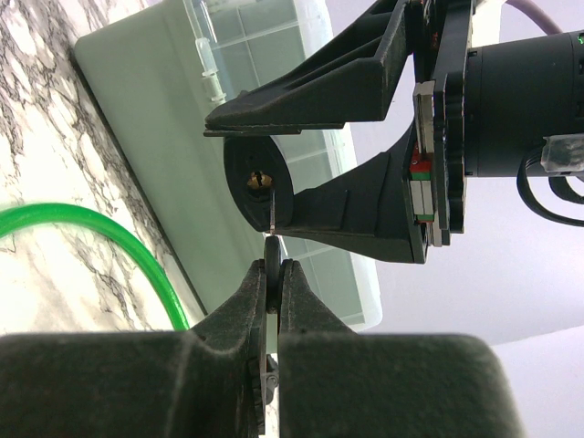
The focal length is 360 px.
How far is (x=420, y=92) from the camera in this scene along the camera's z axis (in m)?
0.119

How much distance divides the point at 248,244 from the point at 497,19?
0.276m

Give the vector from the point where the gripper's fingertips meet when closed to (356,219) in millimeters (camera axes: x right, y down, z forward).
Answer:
(36, -21, 30)

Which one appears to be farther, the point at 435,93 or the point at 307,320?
the point at 435,93

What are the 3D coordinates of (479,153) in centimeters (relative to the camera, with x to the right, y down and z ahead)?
(7.5, -2.7, 14.4)

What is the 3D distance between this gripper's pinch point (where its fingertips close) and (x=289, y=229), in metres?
0.041

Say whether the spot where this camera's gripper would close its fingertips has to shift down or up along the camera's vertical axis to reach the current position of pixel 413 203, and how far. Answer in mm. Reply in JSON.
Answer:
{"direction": "up", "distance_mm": 27}

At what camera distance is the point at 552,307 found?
2.687 feet

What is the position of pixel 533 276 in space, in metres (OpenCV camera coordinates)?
(0.525, 0.120, 0.778)

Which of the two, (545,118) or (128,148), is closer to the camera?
(545,118)

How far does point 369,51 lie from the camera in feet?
0.441

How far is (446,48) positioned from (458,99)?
0.089ft

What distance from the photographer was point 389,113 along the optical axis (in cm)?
63.3

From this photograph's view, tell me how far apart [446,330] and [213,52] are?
2.650 feet

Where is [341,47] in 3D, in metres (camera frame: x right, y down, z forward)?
(0.021, -0.077, 0.158)

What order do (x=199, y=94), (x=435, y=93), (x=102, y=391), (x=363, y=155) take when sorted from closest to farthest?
(x=102, y=391), (x=435, y=93), (x=199, y=94), (x=363, y=155)

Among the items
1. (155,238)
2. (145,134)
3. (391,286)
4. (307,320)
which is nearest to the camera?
(307,320)

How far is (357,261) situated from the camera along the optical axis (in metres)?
0.412

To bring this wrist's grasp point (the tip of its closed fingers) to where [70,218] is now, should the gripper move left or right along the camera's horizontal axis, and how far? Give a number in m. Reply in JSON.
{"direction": "left", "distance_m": 0.142}

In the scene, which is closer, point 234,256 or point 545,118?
point 545,118

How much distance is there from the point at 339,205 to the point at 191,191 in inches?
8.08

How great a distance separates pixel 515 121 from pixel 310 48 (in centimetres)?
20.8

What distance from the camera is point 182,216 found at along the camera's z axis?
0.365 meters

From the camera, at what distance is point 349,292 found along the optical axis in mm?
432

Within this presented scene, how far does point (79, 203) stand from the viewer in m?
0.259

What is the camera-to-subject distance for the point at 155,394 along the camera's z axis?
3.2cm
